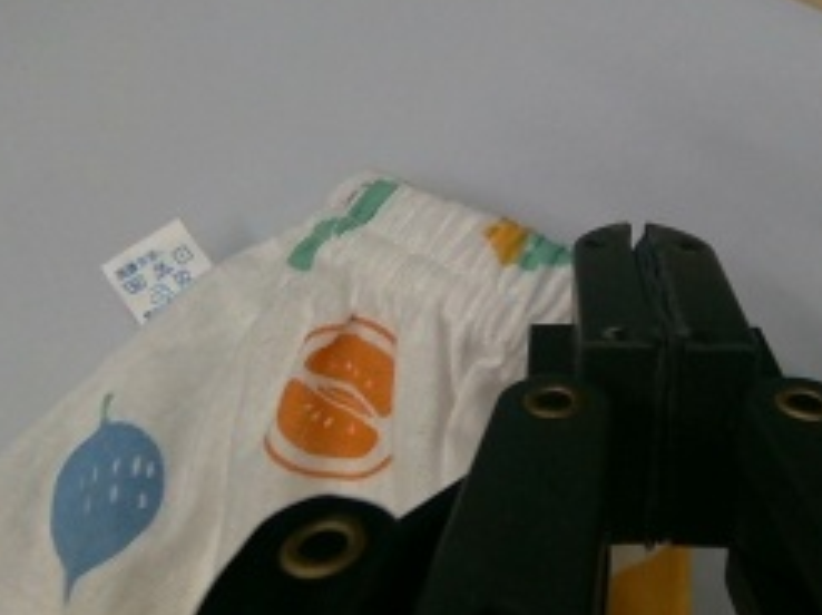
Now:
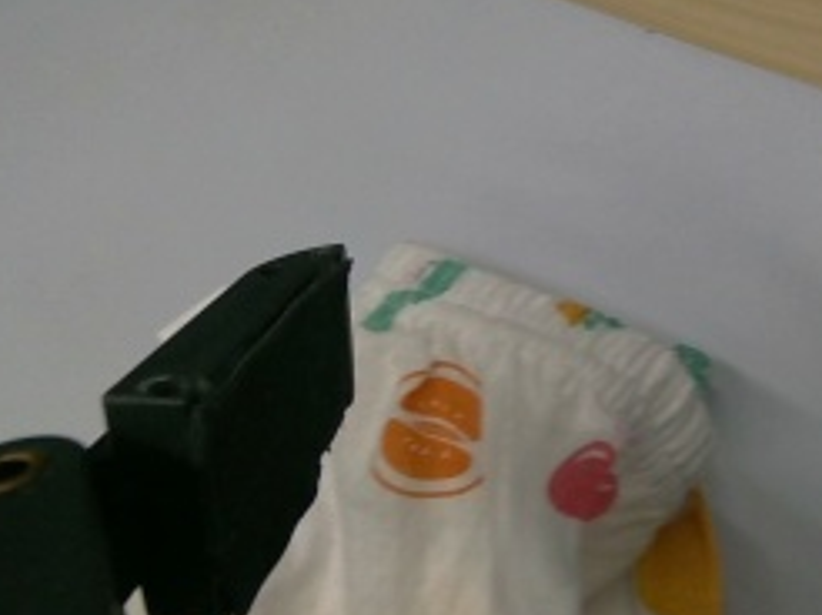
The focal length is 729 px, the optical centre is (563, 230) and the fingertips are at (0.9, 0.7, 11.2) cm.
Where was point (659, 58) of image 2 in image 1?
out of view
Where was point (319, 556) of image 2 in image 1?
[198, 527]
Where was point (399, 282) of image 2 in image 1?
[333, 209]
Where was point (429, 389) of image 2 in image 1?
[342, 348]
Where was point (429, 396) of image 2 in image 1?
[341, 356]
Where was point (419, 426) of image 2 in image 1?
[325, 391]
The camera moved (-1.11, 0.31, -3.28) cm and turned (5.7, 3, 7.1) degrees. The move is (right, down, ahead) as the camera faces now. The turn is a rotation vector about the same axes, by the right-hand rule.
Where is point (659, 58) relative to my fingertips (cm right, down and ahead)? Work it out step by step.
Match in image 1: out of view, so can't triangulate
Depth ≈ 25.7 cm
Right of the camera = (x - centre x) · depth / focal length = (659 - 563) · 25.7 / 729 = 3.4 cm
Down from the camera = (y - centre y) · depth / focal length = (58 - 230) · 25.7 / 729 = -6.1 cm
Offset = (right, down, depth) - fingertips = (3.4, -6.1, 25.7) - (0.9, 0.7, 11.2) = (2.5, -6.8, 14.5) cm
If I closed now, would that point be between the fingertips? no
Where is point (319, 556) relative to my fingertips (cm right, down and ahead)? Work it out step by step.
Match in image 1: (198, 527)
Lens distortion: small
With the camera's turn undone = (198, 527) rotated by (-5.7, -3, -7.1) degrees = (176, 675)
Parallax in x = 176 - 319 = -143 px
Pixels from centre = 176 - 563 = -387 px
Depth = (focal length · move right - pixels from centre · move ahead) / parallax = (729 · (-1.11) - (-387) · (-3.28)) / (-143) = (-809.19 - 1269.36) / (-143) = -2078.55 / (-143) = 14.5 cm
Right of the camera = (x - centre x) · depth / focal length = (319 - 563) · 14.5 / 729 = -4.9 cm
Down from the camera = (y - centre y) · depth / focal length = (556 - 230) · 14.5 / 729 = 6.5 cm
Offset = (right, down, depth) - fingertips = (-4.9, 6.5, 14.5) - (0.9, 0.7, 11.2) = (-5.8, 5.8, 3.3) cm
If I closed now, would that point be between the fingertips? no
